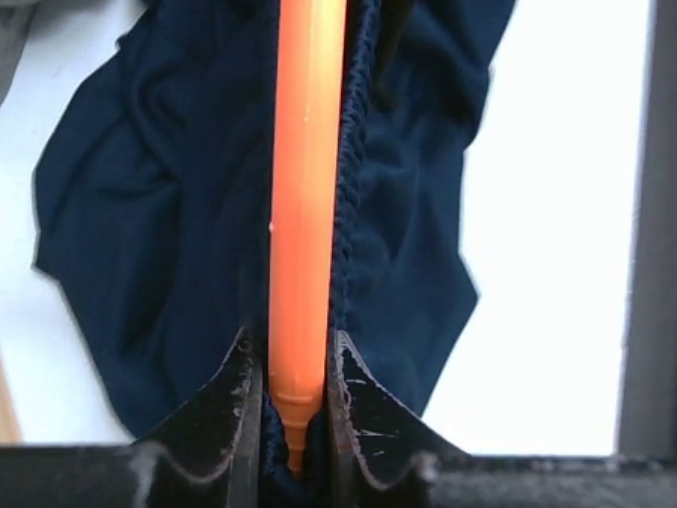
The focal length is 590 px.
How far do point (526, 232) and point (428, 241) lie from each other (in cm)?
5.8

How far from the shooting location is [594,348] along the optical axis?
0.914 feet

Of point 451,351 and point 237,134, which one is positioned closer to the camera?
point 237,134

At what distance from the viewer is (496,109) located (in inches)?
11.72

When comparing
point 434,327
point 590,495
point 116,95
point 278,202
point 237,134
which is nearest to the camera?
point 590,495

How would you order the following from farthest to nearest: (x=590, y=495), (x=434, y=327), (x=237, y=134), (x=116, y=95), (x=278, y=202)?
(x=116, y=95) > (x=434, y=327) > (x=237, y=134) > (x=278, y=202) > (x=590, y=495)

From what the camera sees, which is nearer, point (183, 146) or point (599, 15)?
point (183, 146)

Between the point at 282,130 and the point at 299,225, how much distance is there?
0.055 feet

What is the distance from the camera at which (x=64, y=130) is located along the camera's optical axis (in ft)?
0.932

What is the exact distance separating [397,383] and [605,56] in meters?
0.196

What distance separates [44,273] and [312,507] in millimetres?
221

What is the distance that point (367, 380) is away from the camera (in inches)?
4.29

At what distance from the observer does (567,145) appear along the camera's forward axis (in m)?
0.294

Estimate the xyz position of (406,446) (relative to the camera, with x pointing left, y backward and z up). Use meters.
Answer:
(-0.009, -0.079, -0.026)

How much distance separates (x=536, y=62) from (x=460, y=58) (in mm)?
57

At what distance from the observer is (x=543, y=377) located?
276 mm

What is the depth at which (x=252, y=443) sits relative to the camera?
0.085 meters

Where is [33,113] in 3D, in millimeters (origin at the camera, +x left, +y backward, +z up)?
(159, -302, 73)

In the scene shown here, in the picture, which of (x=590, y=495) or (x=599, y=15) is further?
(x=599, y=15)

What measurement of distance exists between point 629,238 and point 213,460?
0.266m

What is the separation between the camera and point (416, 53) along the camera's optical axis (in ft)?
0.859

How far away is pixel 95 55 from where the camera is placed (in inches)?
12.04

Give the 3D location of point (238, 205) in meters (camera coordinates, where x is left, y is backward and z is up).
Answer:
(0.039, -0.227, 0.018)
